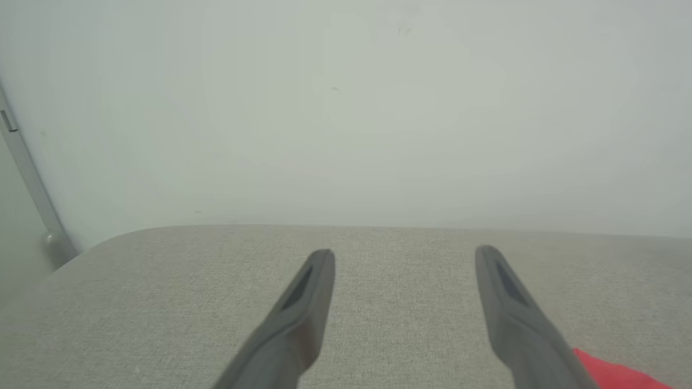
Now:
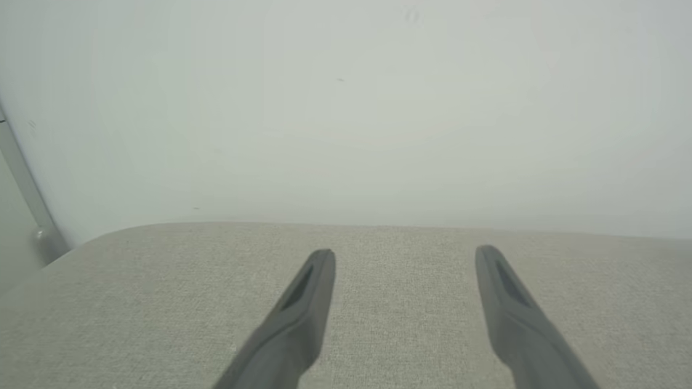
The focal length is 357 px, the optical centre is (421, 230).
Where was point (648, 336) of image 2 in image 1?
[618, 321]
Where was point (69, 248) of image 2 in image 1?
[77, 252]
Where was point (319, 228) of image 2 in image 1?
[318, 229]
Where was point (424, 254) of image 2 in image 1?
[416, 252]
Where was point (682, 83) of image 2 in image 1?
[658, 90]
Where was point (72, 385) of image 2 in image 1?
[98, 367]
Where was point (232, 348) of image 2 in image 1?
[241, 334]
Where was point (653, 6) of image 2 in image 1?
[629, 20]
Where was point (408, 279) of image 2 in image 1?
[400, 274]
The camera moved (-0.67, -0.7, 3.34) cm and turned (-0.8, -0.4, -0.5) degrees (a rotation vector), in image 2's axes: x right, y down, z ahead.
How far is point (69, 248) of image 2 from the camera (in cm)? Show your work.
Match in image 1: (77, 252)
Lens distortion: too large to triangulate
Depth by eye ≈ 68.9 cm
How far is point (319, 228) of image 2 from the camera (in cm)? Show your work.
Match in image 1: (318, 229)
Lens distortion: small
Corrected for the turn = (318, 229) rotated by (0.8, 0.4, 0.5) degrees = (321, 223)
Parallax in y = 223 − 228 = -5 px, too small to triangulate
Depth by eye ≈ 46.5 cm
